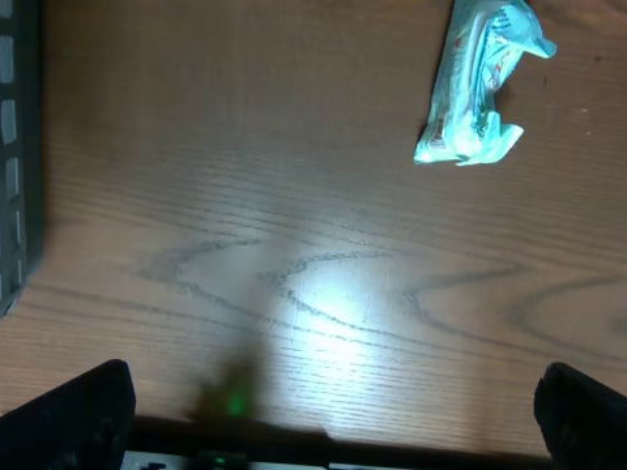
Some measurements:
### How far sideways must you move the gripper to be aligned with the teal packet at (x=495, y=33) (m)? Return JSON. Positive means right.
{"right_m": 0.096}

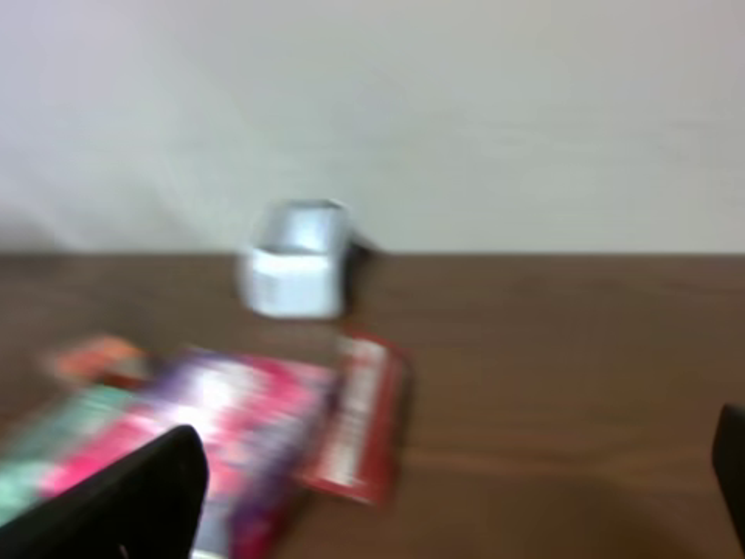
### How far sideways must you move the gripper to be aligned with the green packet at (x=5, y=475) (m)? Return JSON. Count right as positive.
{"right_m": -0.246}

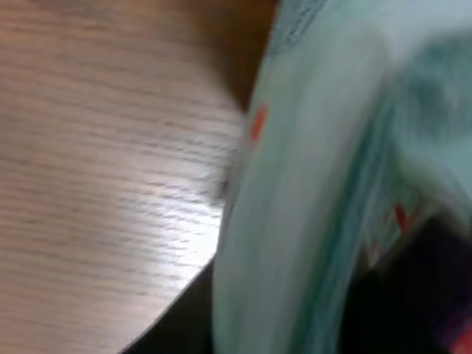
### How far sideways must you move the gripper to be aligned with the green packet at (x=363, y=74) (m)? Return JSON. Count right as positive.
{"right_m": 0.014}

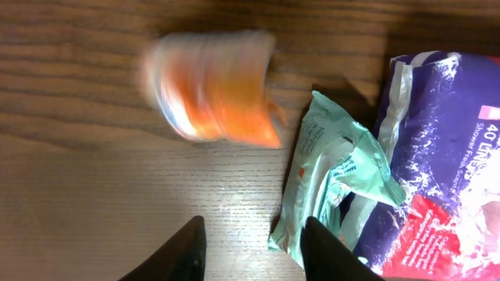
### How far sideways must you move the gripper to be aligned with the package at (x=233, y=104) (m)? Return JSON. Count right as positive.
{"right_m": -0.011}

